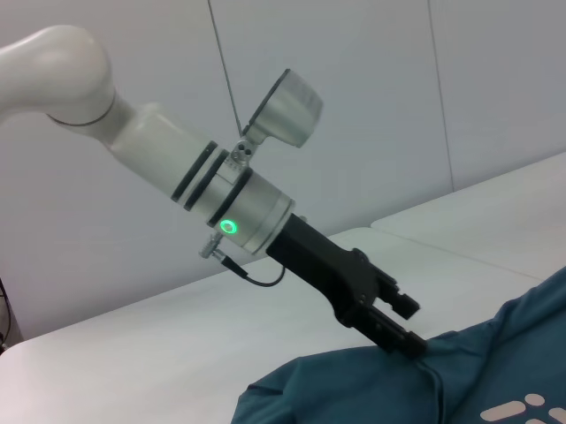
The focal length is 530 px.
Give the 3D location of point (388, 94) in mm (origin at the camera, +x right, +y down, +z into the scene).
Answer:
(185, -221, 991)

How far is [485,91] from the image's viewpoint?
3.474ft

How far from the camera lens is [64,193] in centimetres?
83.6

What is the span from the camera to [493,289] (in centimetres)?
62.3

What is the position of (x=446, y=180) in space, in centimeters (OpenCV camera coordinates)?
(31.3, -6.5, 106.8)

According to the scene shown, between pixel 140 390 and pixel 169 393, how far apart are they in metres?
0.04

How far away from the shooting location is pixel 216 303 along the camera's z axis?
77.9 centimetres

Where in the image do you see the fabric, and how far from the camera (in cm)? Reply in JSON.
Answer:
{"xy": [495, 372], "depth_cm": 45.3}

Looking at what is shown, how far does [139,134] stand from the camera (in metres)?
0.44

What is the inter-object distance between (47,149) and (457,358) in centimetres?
65.3

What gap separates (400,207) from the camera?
3.424 feet

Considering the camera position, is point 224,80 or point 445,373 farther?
point 224,80

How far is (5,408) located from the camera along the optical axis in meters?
0.61

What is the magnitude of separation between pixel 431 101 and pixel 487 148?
166 mm

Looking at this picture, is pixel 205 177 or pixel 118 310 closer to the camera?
pixel 205 177

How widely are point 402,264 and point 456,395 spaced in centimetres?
32.8

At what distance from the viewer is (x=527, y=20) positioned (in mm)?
1060

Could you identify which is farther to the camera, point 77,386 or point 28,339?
point 28,339
